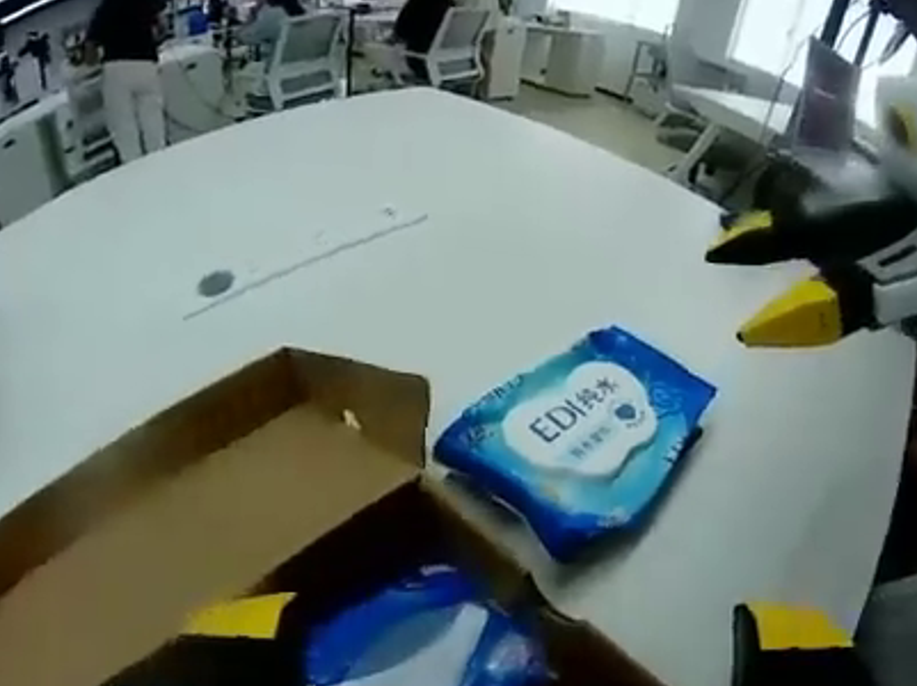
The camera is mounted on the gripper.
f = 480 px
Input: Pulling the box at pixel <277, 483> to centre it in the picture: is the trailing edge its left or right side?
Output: left
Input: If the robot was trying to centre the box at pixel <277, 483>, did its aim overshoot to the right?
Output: yes
